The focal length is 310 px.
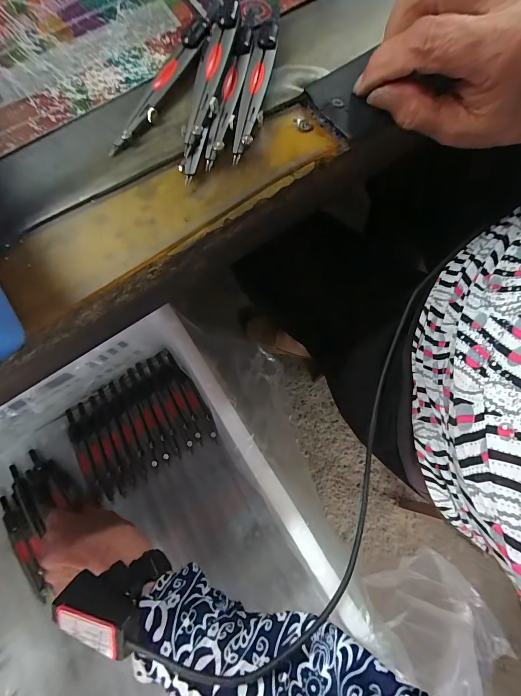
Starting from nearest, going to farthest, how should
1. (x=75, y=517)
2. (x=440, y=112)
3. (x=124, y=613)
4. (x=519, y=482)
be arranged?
(x=519, y=482) < (x=440, y=112) < (x=124, y=613) < (x=75, y=517)

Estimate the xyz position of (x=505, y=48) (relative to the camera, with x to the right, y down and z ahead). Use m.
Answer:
(0.115, -0.140, 0.145)

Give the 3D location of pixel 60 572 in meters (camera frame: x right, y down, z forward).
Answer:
(-0.186, 0.209, 0.289)

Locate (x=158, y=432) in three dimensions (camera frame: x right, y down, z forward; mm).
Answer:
(-129, 107, 392)

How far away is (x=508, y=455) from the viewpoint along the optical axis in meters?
0.163

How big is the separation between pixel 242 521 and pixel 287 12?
0.475 metres

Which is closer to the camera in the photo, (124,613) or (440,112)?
(440,112)

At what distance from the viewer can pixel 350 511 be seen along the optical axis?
734 millimetres

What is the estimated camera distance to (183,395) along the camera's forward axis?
0.400 m

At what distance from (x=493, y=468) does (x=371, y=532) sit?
2.249 ft

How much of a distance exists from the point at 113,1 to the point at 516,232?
1.145 feet

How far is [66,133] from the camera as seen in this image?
197 millimetres

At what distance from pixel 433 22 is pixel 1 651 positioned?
1.953ft

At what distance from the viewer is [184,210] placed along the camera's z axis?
184mm

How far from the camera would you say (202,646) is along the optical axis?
0.236 metres

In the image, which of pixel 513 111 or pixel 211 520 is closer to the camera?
pixel 513 111

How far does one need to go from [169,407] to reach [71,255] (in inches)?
9.95

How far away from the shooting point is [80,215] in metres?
0.184

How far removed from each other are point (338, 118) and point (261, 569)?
0.429 metres

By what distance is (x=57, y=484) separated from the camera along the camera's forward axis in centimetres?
38.1

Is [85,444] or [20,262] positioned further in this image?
[85,444]

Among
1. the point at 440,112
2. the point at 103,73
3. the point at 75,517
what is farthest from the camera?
the point at 75,517

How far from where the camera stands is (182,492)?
37.9 cm
